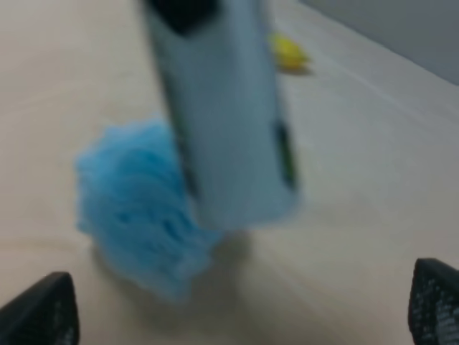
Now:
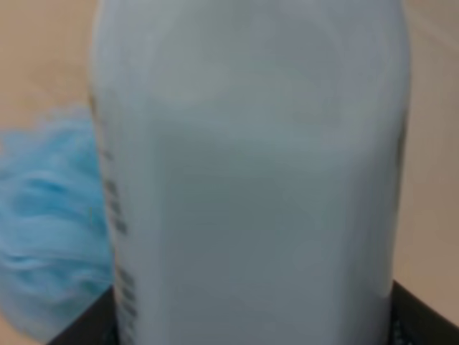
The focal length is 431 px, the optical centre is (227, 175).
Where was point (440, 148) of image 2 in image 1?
[418, 188]
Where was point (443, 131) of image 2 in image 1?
[420, 177]
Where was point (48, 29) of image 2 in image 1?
[128, 79]
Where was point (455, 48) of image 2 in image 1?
[430, 122]
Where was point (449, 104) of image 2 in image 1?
[425, 159]
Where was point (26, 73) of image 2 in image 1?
[109, 106]
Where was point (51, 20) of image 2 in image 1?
[131, 73]
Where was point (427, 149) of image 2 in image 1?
[408, 187]
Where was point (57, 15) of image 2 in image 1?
[136, 70]
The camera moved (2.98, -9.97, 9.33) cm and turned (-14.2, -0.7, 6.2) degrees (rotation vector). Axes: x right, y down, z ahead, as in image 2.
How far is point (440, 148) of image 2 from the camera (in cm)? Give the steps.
In image 1: (418, 188)
Lens distortion: small
Corrected for the turn = (418, 188) rotated by (14.2, 0.7, -6.2) degrees = (425, 58)
Shift in y = 58 - 148 = -90 px
Pixels from centre = 58 - 175 = -117 px
Depth = (focal length · move down - pixels from centre · move ahead) / shift = (431 · (-9.97) - (-117) · 9.33) / (-90) = (-4297.07 - (-1091.61)) / (-90) = -3205.46 / (-90) = 35.6 cm
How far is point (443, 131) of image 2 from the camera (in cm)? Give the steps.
In image 1: (420, 177)
Lens distortion: small
Corrected for the turn = (420, 177) rotated by (14.2, 0.7, -6.2) degrees = (427, 45)
Shift in y = 45 - 131 = -86 px
Pixels from centre = 45 - 175 = -130 px
Depth = (focal length · move down - pixels from centre · move ahead) / shift = (431 · (-9.97) - (-130) · 9.33) / (-86) = (-4297.07 - (-1212.9)) / (-86) = -3084.17 / (-86) = 35.9 cm
